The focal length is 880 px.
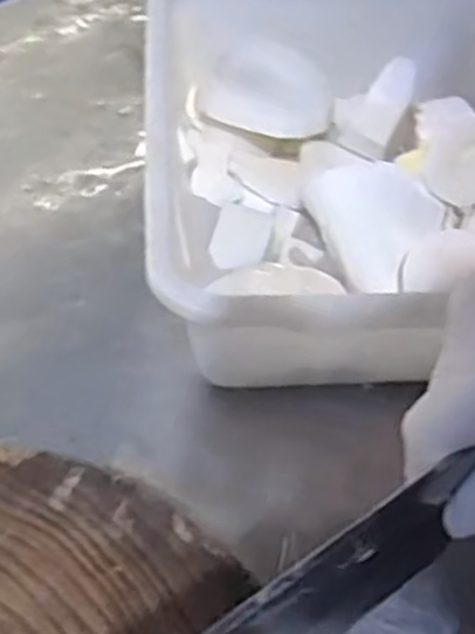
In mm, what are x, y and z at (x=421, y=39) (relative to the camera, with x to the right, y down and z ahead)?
(156, -235, 719)

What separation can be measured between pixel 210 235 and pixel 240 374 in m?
0.145

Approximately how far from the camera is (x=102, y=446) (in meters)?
0.590

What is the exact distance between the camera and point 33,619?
1.346 feet

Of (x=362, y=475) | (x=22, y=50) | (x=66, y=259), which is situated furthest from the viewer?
(x=22, y=50)

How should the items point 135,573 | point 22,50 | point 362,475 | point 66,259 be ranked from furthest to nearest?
point 22,50 > point 66,259 > point 362,475 > point 135,573

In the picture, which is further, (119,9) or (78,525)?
(119,9)

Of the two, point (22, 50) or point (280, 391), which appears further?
point (22, 50)

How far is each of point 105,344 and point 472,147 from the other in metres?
0.310

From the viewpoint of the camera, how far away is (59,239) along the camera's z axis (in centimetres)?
70.7

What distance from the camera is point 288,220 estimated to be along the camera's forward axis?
0.701 m

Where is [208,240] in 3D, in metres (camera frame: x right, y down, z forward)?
(-0.022, -0.061, 0.688)

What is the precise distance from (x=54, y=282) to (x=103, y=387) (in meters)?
0.109

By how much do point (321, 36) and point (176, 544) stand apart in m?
0.480

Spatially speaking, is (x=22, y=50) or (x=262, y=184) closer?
(x=262, y=184)

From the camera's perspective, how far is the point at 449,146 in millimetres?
643

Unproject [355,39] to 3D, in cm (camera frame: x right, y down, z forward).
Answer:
(10.2, -24.2, 74.2)

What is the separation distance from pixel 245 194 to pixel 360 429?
228mm

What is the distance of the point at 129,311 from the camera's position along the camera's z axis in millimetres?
671

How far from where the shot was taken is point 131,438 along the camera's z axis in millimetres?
591

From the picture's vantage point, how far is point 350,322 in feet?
1.667

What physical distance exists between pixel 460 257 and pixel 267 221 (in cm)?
17.3

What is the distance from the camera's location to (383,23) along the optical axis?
2.402ft
